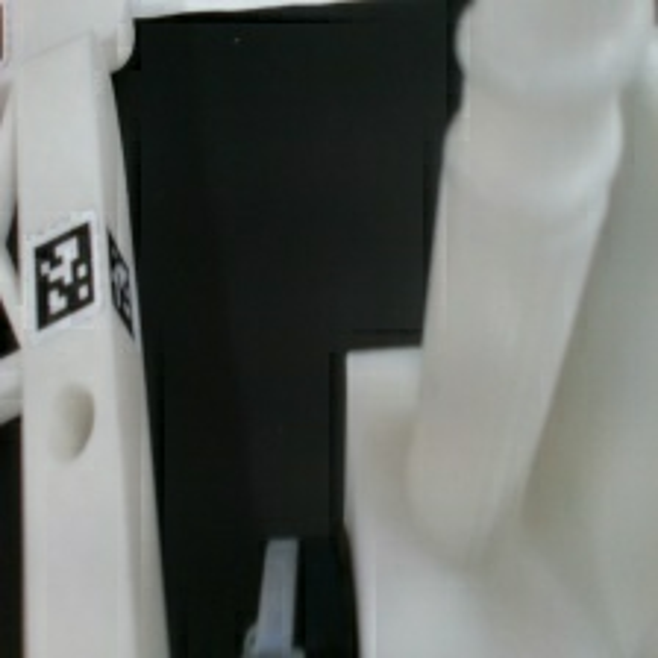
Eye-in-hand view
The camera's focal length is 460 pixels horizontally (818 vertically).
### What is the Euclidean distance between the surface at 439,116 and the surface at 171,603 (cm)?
16.1 centimeters.

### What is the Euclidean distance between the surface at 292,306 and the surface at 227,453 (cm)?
4.2 centimeters.

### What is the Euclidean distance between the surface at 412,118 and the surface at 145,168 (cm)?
12.2 centimeters.

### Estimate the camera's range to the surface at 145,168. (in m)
0.209 meters.

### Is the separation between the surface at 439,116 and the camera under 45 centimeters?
Yes.

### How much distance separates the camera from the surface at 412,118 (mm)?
215 millimeters.

